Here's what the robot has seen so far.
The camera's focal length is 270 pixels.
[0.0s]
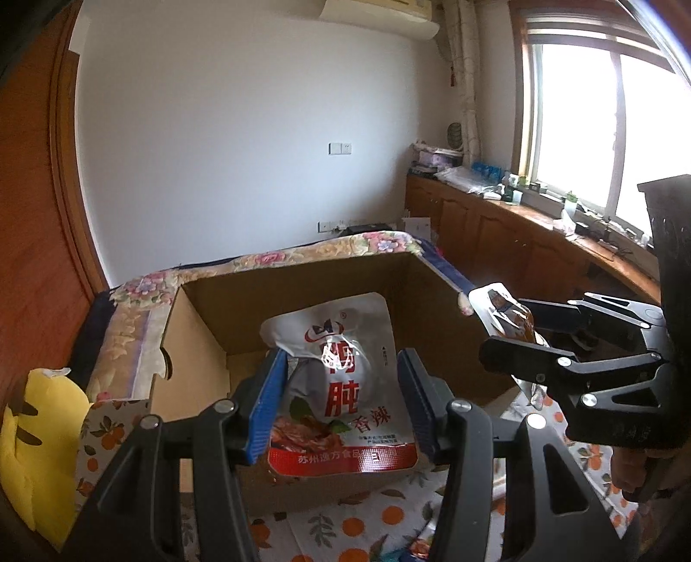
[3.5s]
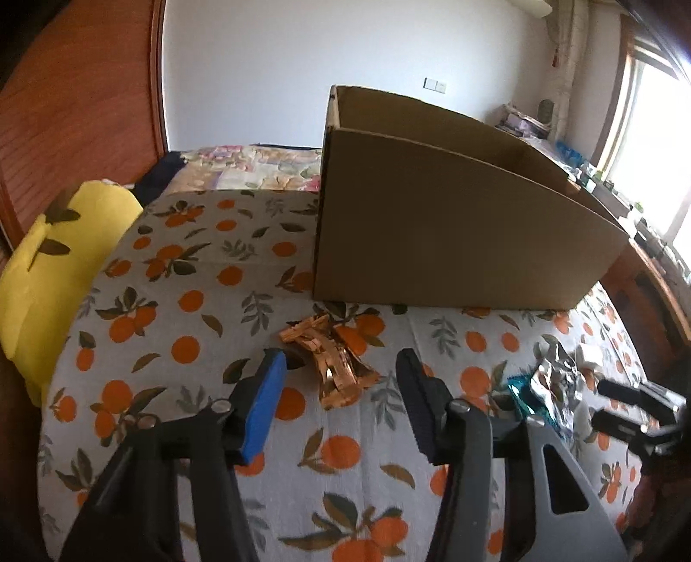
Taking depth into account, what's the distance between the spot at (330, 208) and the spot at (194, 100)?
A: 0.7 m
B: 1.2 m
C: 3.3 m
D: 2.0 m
D
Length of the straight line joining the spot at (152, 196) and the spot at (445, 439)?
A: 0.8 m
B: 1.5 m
A
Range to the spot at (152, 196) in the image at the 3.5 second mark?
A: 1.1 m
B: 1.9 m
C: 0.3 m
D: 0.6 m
D
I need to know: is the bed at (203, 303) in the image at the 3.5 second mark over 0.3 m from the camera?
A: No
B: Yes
A
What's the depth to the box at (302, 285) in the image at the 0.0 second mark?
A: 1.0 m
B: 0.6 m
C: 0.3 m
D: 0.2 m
C
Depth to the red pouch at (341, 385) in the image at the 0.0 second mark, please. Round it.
0.1 m.
